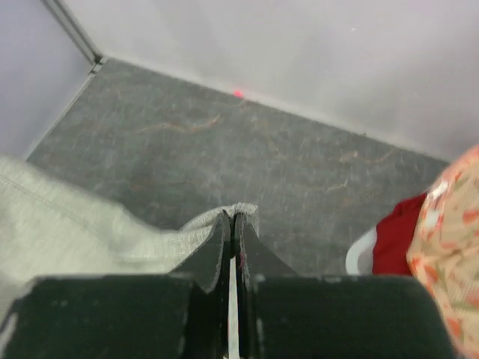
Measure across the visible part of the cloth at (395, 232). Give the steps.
Actual span ≈ 4.8 cm
Endpoints: (376, 229), (412, 236)
Span in the image = √((412 − 376)² + (236 − 229)²) = 37 px
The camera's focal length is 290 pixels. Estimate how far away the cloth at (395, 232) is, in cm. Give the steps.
Distance from the camera = focal length × actual span / span in the image = 290 × 4.8 / 37 = 37.6 cm
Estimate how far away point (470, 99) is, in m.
0.406
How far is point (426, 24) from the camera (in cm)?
34.7
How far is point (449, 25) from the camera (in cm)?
33.7
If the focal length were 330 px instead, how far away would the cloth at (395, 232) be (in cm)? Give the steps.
Distance from the camera = focal length × actual span / span in the image = 330 × 4.8 / 37 = 42.8 cm
